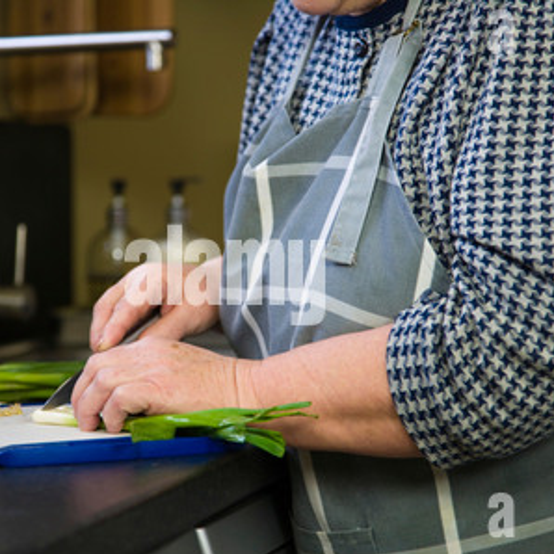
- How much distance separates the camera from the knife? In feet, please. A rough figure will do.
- 5 feet
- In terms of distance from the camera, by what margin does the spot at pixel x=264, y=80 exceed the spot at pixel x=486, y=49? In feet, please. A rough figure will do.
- 1 foot
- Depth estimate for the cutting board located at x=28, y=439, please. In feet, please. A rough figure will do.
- 4 feet
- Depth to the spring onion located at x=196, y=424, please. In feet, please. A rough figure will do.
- 4 feet
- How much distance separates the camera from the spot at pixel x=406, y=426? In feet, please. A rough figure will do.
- 4 feet
